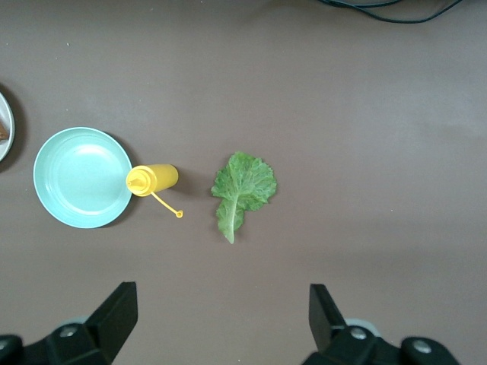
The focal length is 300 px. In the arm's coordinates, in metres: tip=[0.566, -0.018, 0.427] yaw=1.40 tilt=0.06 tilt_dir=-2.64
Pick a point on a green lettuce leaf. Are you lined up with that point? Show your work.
Green lettuce leaf: pixel (246, 184)
Where the gripper would land: (245, 198)
Offset right in the image: about 0.002 m
Offset up in the image: about 0.028 m
Image right, in the arm's axes = (cos(yaw), sin(yaw)) = (cos(1.40), sin(1.40)) = (0.170, 0.985)
Image up, in the arm's axes = (-sin(yaw), cos(yaw)) = (-0.985, 0.170)
Move = offset right * image right + offset up * image up = 0.002 * (0.170, 0.985) + 0.028 * (-0.985, 0.170) = (-0.027, 0.007) m
Goal = tip + move = (0.566, -0.018) + (-0.027, 0.007) = (0.539, -0.011) m
Distance to move = sqrt((-0.027)^2 + 0.007^2) = 0.028 m
Lined up (within 0.02 m)? 0.028 >= 0.02, so no
